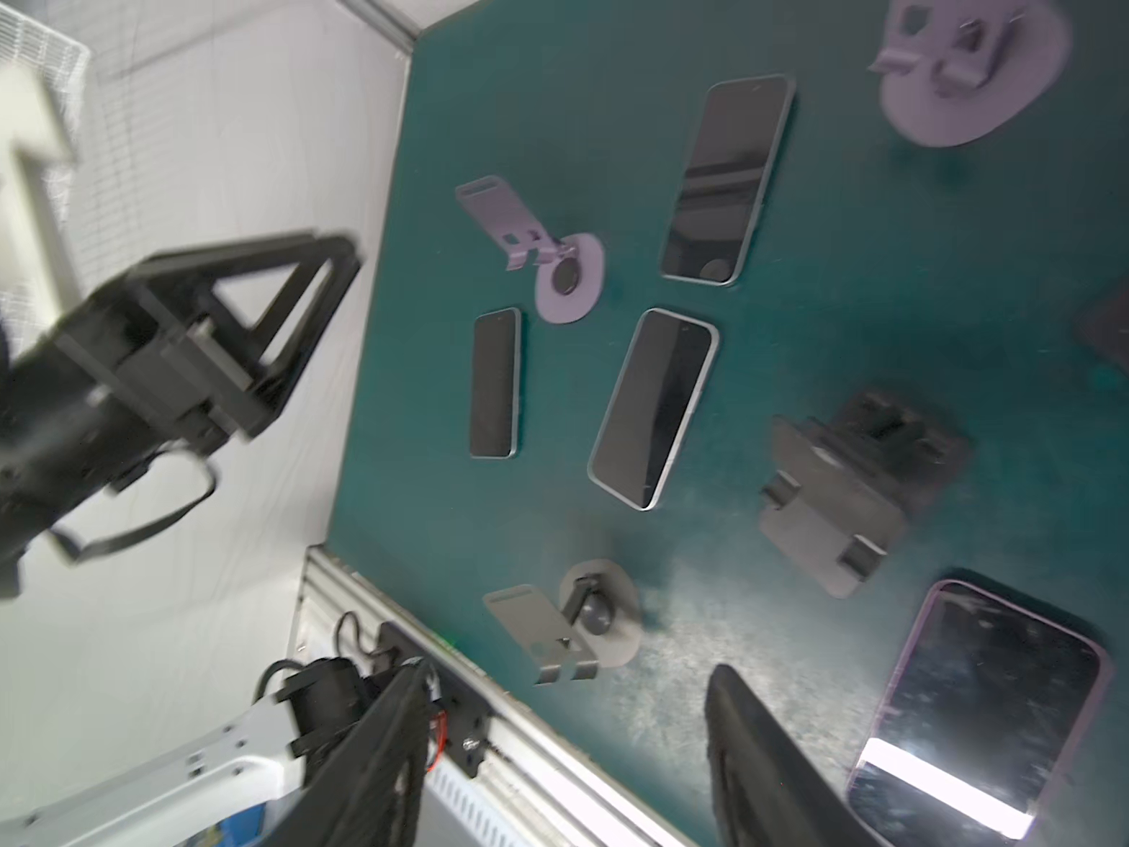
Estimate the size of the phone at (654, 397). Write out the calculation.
Real size ≈ 15.1 cm
Opposite edges: (618, 497), (684, 316)
Apparent size = √((684 − 618)² + (497 − 316)²) = 193 px
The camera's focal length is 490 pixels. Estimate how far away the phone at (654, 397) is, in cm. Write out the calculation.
Distance from the camera = focal length × real size / apparent size = 490 × 15.1 / 193 = 38.3 cm
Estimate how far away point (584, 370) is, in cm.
45.6
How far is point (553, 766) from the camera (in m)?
0.427
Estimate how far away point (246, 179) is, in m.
0.609
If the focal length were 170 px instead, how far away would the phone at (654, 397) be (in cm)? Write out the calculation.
Distance from the camera = focal length × real size / apparent size = 170 × 15.1 / 193 = 13.3 cm
